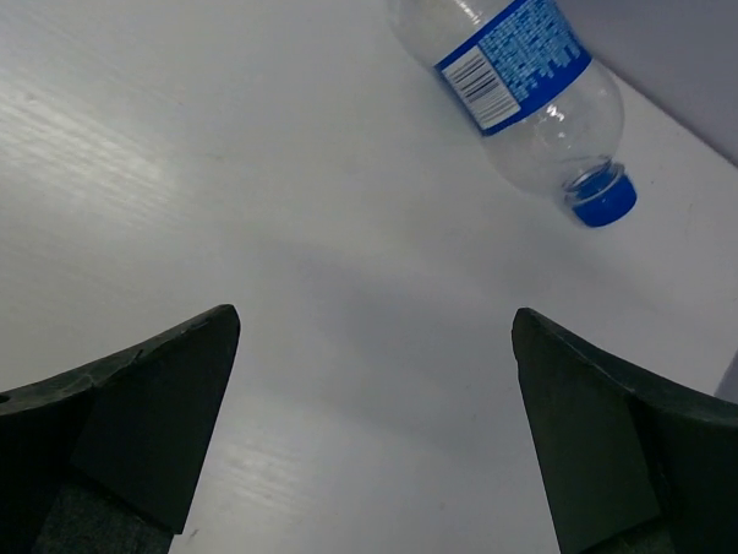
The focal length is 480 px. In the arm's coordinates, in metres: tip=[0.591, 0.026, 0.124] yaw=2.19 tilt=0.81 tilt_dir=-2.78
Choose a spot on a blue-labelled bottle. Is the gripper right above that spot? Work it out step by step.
Blue-labelled bottle: at (501, 45)
Where the gripper would land: (330, 275)
Error right in the image ≈ 0.063 m
Error up in the image ≈ 0.100 m
Image right, in the arm's axes = (cos(yaw), sin(yaw)) = (cos(2.19), sin(2.19)) = (-0.580, 0.814)
Image up, in the arm's axes = (-sin(yaw), cos(yaw)) = (-0.814, -0.580)
Move = error right * image right + error up * image up = 0.063 * (-0.580, 0.814) + 0.100 * (-0.814, -0.580) = (-0.118, -0.007) m
Target = tip + move = (0.591, 0.026) + (-0.118, -0.007) = (0.473, 0.019) m
Distance to move = sqrt((-0.118)^2 + (-0.007)^2) = 0.118 m
Lined up (within 0.02 m)? 0.118 >= 0.02, so no
